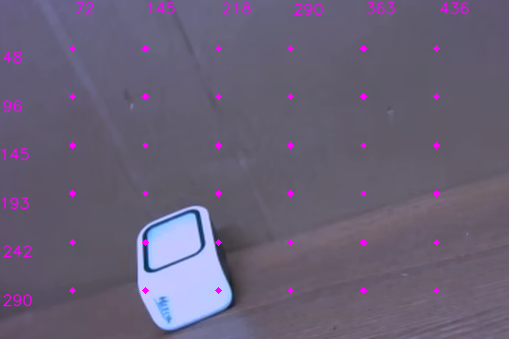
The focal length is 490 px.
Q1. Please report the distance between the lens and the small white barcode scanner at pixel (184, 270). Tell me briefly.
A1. Close to 520 millimetres.

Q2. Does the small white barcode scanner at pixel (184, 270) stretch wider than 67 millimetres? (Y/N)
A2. Y

